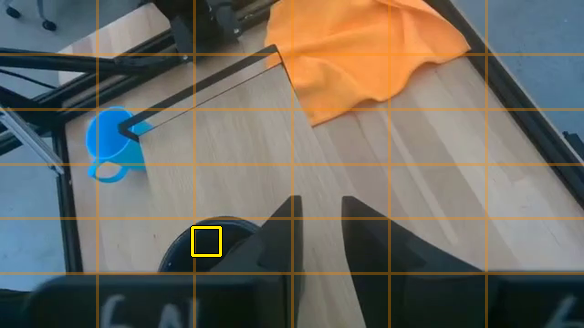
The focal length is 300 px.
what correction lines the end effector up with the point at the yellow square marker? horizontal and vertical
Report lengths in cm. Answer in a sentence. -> Move 7.7 cm to the left and 8.3 cm down to align with the point at the yellow square marker.
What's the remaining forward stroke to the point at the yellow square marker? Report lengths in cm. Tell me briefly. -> Looks like 9.8 cm.
